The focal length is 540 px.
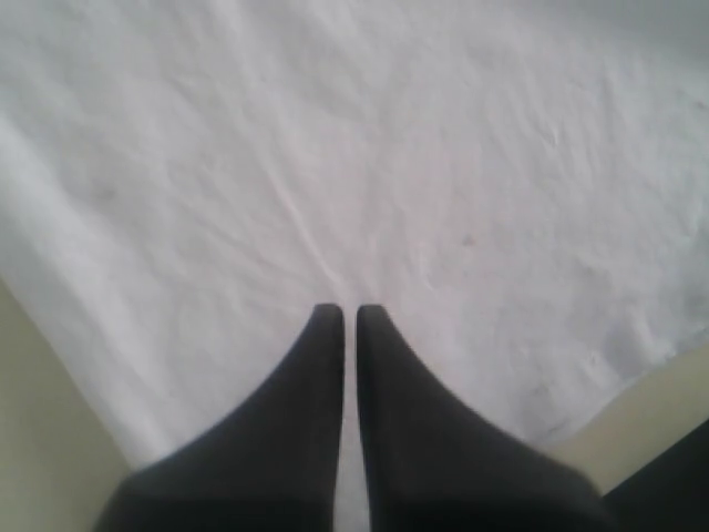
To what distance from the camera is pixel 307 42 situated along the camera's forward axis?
195mm

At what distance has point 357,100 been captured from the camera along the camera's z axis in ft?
0.66

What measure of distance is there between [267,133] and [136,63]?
1.87 inches

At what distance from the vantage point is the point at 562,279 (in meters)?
0.23

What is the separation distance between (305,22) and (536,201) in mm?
116

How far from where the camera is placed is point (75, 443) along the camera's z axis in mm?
188

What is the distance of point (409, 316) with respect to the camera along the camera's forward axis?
21.6 centimetres

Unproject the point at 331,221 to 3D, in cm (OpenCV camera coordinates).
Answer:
(-0.8, -0.8, 20.4)

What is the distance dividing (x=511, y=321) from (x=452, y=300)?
2.9cm

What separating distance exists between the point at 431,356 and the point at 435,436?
149 mm

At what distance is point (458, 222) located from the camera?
218 mm

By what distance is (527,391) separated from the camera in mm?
234

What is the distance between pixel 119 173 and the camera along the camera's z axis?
183 mm

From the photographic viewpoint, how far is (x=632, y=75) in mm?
233

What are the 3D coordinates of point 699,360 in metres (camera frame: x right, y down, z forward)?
(0.163, 0.056, 0.259)

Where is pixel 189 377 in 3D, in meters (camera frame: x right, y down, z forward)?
(-0.058, 0.049, 0.196)

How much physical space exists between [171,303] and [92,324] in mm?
26

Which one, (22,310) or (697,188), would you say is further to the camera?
(697,188)

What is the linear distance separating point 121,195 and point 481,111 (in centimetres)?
13.7
